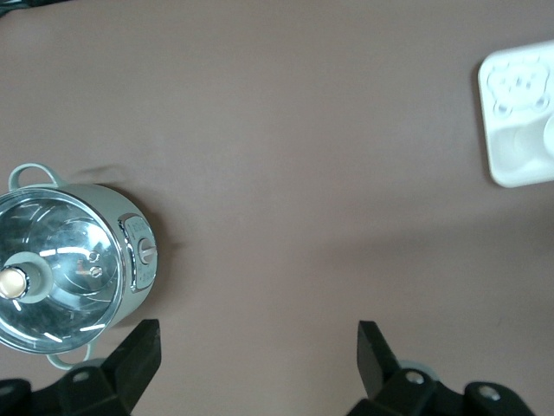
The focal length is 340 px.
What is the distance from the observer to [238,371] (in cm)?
62.1

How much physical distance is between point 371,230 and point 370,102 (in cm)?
22.1

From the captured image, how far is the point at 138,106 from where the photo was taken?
585 millimetres

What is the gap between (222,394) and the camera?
0.625 m

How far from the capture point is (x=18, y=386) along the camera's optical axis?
9.9 centimetres

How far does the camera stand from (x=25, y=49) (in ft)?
1.910

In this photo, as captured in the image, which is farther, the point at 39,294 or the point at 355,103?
the point at 355,103

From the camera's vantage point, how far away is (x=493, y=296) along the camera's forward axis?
0.595 meters

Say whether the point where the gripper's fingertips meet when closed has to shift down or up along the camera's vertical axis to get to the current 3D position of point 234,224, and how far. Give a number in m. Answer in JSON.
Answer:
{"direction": "up", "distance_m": 0.040}

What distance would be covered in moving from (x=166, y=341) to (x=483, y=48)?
76.0cm

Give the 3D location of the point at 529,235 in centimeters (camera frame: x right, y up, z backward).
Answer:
(43.8, -4.1, -58.4)

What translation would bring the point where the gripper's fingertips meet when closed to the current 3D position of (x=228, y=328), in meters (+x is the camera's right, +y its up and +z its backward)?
(-0.083, -0.151, -0.450)

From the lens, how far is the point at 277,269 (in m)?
0.602

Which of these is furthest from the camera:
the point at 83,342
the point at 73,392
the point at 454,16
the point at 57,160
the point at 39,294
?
the point at 57,160

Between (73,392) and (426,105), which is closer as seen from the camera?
(73,392)

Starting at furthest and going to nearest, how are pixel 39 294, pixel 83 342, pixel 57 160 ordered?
pixel 57 160 > pixel 83 342 > pixel 39 294

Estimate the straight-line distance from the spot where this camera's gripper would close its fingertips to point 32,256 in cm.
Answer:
42.3

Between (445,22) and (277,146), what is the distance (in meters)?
0.350

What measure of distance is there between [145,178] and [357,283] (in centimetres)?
42.2

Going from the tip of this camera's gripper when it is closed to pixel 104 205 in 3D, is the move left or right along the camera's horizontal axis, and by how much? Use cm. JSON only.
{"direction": "left", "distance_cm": 24.8}

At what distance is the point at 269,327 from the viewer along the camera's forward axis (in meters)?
0.612

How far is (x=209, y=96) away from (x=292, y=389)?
550 millimetres

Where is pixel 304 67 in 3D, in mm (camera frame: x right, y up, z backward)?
(42, 247, -571)

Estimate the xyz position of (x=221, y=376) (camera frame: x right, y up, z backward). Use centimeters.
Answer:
(-10.9, -30.7, -62.2)

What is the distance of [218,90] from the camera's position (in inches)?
22.78

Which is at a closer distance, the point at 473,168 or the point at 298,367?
the point at 473,168

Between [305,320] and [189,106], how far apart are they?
43.2cm
